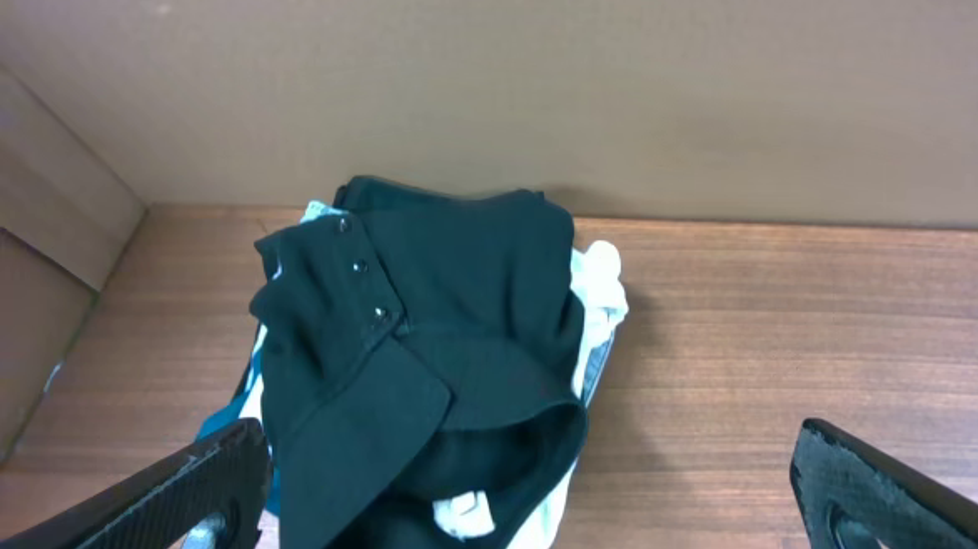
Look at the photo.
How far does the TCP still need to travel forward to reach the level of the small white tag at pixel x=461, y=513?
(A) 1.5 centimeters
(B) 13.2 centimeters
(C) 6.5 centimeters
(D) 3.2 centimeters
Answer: B
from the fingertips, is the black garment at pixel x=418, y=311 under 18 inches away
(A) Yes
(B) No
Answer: A
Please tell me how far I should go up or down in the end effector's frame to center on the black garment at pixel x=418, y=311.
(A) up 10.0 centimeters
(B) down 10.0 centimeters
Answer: B
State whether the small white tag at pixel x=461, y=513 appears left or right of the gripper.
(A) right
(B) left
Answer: B
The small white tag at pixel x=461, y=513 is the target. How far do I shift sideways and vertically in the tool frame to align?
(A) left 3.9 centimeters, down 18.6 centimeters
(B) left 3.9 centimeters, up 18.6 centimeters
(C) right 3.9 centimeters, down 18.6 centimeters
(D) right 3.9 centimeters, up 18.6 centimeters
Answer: A
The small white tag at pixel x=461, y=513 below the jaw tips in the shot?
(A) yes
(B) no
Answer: A
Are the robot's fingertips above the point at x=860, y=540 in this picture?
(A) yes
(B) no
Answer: A
